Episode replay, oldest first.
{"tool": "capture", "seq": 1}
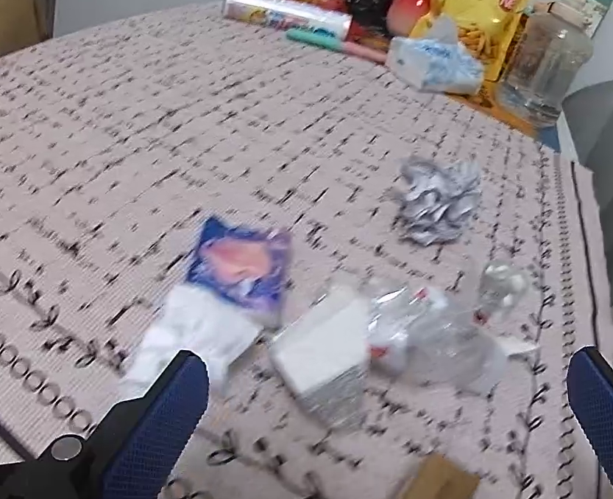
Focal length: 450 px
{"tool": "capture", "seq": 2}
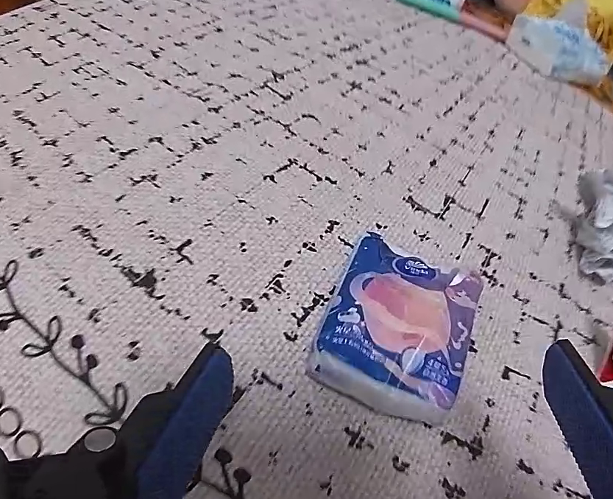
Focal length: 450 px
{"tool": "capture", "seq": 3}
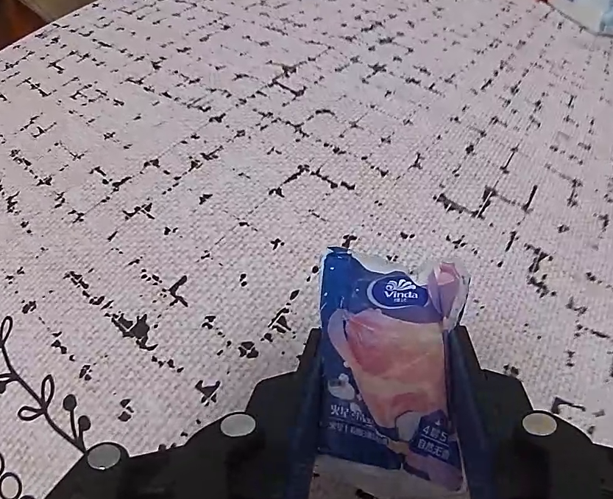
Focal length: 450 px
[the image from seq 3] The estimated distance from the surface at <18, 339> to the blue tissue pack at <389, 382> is 0.14 m.
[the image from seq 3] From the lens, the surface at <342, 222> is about 0.19 m away.
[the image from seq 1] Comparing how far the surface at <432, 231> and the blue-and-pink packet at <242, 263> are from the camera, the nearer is the blue-and-pink packet at <242, 263>.
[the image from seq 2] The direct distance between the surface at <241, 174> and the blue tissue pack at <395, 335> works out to 0.12 m.
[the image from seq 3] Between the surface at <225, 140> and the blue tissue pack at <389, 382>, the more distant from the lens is the surface at <225, 140>.
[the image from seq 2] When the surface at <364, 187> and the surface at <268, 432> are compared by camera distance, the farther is the surface at <364, 187>.
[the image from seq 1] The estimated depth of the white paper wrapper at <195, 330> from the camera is 0.20 m.
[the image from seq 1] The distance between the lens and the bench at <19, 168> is 0.29 m.
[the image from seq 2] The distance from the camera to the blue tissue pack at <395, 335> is 0.15 m.
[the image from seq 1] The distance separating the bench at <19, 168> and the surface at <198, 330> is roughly 0.22 m.
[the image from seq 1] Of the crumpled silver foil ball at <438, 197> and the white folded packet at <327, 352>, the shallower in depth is the white folded packet.
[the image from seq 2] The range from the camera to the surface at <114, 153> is 0.21 m.
